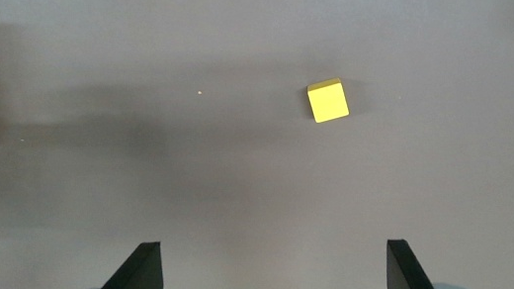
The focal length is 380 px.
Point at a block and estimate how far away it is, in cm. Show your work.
Pixel: (327, 97)
Edge pixels: (311, 105), (344, 95)
Size in the image = sqrt((344 - 311)^2 + (105 - 95)^2) = 34 px
Physical size: about 4.8 cm
Depth = focal length * physical size / size in the image = 380 * 4.8 / 34 = 53.6 cm
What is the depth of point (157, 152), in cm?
62.8
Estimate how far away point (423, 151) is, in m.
0.610
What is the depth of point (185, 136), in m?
0.620
